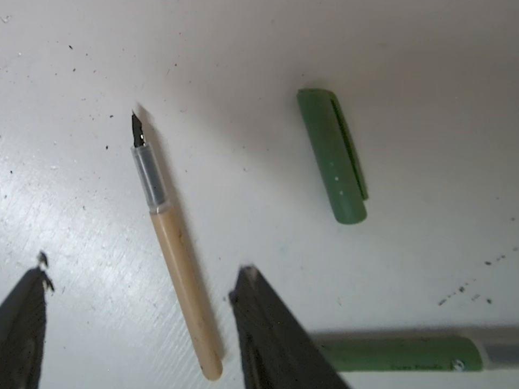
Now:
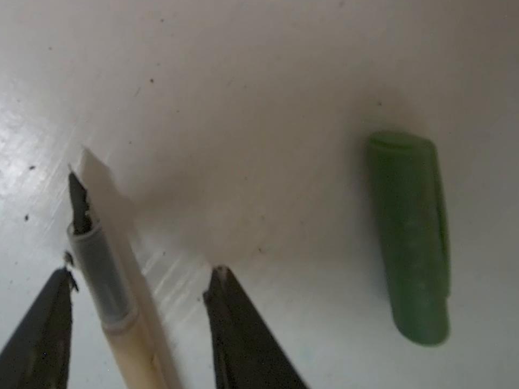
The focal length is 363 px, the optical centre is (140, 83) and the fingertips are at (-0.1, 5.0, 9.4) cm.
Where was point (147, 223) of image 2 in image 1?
[175, 151]
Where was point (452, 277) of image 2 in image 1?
[368, 188]
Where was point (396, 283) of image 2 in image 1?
[329, 186]
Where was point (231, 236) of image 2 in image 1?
[226, 159]
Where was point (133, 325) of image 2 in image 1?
[166, 211]
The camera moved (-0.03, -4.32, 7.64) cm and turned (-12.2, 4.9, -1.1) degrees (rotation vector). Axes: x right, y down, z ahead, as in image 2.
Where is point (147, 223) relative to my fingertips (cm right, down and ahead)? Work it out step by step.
In image 1: (175, 151)
Lens distortion: small
With the camera's turn undone = (175, 151) rotated by (12.2, -4.9, 1.1) degrees = (143, 73)
Parallax in y = 73 - 223 = -150 px
Pixels from centre = 73 - 83 = -10 px
Depth = (focal length * move down - pixels from centre * move ahead) / parallax = (363 * (-4.32) - (-10) * 7.64) / (-150) = (-1568.16 - (-76.4)) / (-150) = -1491.76 / (-150) = 9.9 cm
Right of the camera: about 0.2 cm
Down from the camera: about 3.6 cm
Offset = (right, down, depth) - fingertips = (0.2, 3.6, 9.9) - (-0.1, 5.0, 9.4) = (0.3, -1.4, 0.5) cm
Between the fingers? maybe
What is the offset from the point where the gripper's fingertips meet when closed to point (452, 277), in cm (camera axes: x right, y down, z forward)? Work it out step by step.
In image 1: (368, 188)
Lens distortion: small
With the camera's turn undone = (368, 188) rotated by (12.2, -4.9, 1.1) degrees = (318, 109)
Parallax in y = 109 - 277 = -168 px
Pixels from centre = 109 - 83 = 26 px
Depth = (focal length * move down - pixels from centre * move ahead) / parallax = (363 * (-4.32) - 26 * 7.64) / (-168) = (-1568.16 - 198.64) / (-168) = -1766.8 / (-168) = 10.5 cm
Right of the camera: about 9.0 cm
Down from the camera: about 5.3 cm
Offset = (right, down, depth) - fingertips = (9.0, 5.3, 10.5) - (-0.1, 5.0, 9.4) = (9.1, 0.3, 1.1) cm
Between the fingers? no
